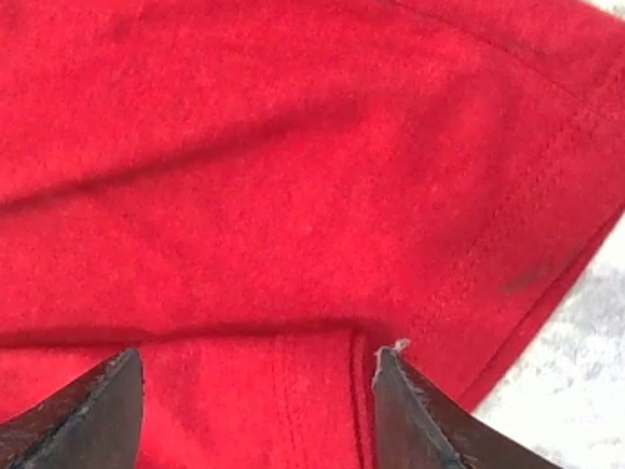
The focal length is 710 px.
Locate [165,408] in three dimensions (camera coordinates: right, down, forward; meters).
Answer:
(-0.050, 0.059, 0.236)

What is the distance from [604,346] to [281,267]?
99 mm

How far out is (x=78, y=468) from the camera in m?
0.100

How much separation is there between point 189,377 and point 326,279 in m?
0.056

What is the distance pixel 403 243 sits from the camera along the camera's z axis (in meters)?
0.214

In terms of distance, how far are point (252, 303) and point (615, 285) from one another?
0.355 ft

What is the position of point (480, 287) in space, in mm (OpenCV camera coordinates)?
(50, 16, 213)

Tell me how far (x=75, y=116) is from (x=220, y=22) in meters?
0.056

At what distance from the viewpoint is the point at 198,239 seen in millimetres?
228

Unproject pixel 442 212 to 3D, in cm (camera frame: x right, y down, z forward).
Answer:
(3.8, -0.6, 21.0)

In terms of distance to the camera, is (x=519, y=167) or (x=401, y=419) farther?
(x=519, y=167)

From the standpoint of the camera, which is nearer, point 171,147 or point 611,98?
point 611,98

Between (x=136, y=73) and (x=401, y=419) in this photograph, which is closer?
(x=401, y=419)

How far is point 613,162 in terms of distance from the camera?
0.649 ft

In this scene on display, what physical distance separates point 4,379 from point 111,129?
0.317ft

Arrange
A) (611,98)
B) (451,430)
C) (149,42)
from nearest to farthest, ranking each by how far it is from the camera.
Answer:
(451,430)
(611,98)
(149,42)

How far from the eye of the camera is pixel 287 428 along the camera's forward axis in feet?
0.729

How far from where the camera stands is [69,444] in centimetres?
9.7

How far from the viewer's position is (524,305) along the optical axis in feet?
0.695

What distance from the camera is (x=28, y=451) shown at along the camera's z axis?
0.088 m

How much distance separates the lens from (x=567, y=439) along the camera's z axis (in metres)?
0.220

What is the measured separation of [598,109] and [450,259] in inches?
2.24

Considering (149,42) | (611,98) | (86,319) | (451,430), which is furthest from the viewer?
(86,319)
